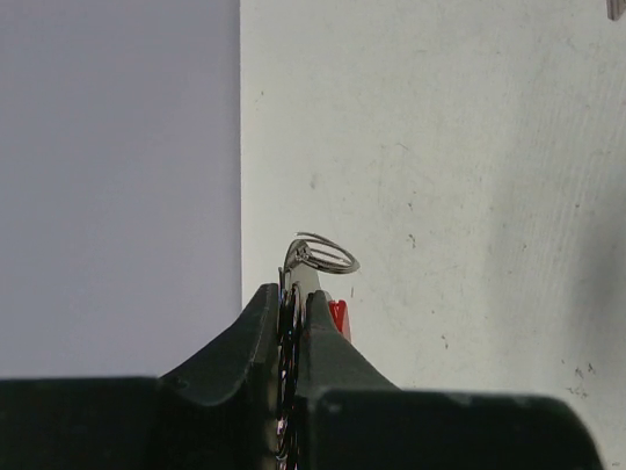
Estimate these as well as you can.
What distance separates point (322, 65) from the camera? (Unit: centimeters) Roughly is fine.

45 cm.

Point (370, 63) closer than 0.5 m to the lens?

Yes.

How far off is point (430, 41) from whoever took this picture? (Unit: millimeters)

312 mm.

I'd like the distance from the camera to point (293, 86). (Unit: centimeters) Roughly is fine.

52 cm.

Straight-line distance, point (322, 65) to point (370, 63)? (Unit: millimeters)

87 mm.

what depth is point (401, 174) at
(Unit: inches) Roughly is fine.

14 in.

